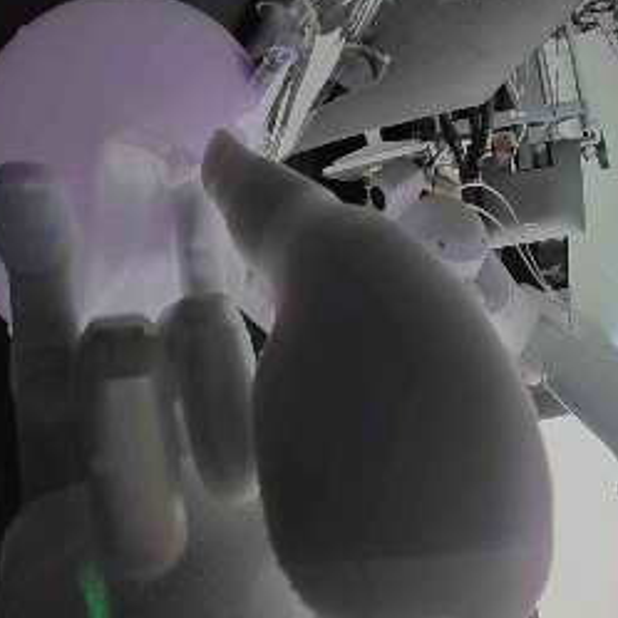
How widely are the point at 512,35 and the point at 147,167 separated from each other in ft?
1.281

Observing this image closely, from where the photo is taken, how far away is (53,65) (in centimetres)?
8.9

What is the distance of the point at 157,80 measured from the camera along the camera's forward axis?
0.106 m

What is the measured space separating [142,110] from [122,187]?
24mm

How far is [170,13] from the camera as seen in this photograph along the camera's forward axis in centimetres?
10.8

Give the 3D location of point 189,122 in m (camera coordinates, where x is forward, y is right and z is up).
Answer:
(0.115, -0.045, 0.057)

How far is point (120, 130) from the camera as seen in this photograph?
10.2cm

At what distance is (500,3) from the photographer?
8.84 inches

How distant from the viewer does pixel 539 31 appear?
0.269 meters

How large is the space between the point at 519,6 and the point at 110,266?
366mm

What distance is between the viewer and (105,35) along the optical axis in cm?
9.4

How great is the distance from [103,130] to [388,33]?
26.7 cm

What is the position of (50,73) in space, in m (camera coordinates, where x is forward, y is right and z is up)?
(0.089, -0.096, 0.071)

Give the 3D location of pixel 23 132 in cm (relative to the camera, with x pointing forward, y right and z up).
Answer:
(8.9, -10.7, 5.2)

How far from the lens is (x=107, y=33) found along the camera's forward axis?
0.095m

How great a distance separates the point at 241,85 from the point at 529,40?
37.2 cm

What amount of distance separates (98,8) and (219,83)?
0.189 feet

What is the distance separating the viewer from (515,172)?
118.9 cm
